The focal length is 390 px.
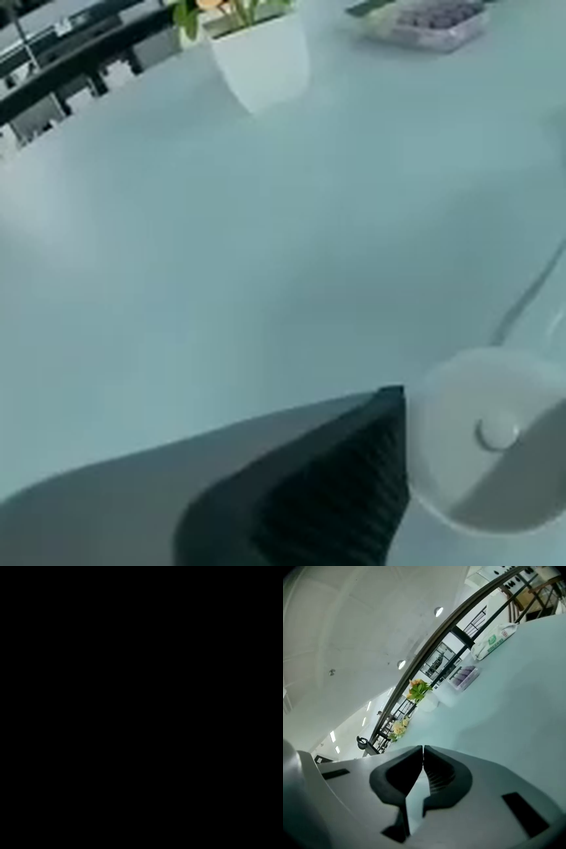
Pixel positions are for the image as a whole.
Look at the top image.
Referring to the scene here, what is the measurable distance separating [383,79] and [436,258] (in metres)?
0.19

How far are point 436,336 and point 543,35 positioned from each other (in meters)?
0.32

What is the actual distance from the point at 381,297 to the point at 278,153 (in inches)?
5.44

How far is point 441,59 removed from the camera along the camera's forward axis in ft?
0.93

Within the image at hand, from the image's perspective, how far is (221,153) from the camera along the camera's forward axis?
28.9 centimetres

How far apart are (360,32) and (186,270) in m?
0.30

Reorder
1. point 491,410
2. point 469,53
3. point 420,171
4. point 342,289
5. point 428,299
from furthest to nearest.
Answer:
point 469,53
point 420,171
point 342,289
point 428,299
point 491,410

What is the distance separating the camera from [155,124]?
36.0 cm

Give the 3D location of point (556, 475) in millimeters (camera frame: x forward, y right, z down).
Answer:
(80, 59, 52)

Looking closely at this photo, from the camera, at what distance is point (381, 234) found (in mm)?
192

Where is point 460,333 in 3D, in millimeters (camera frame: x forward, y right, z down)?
(147, 66, 22)

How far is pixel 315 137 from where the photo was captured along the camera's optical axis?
0.26m

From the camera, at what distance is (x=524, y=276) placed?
146 mm

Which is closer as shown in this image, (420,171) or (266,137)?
(420,171)

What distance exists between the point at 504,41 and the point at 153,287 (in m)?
0.34

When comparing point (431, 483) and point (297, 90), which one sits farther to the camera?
point (297, 90)

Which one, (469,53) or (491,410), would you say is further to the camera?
(469,53)

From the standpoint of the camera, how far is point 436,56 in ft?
0.95

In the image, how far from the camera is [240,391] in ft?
0.57

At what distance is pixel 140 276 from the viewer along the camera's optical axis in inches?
9.43

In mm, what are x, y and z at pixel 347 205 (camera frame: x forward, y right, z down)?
(213, 32, -41)

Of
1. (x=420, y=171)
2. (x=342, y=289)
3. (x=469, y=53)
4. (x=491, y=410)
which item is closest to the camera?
(x=491, y=410)

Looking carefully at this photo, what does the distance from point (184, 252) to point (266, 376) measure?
0.310ft
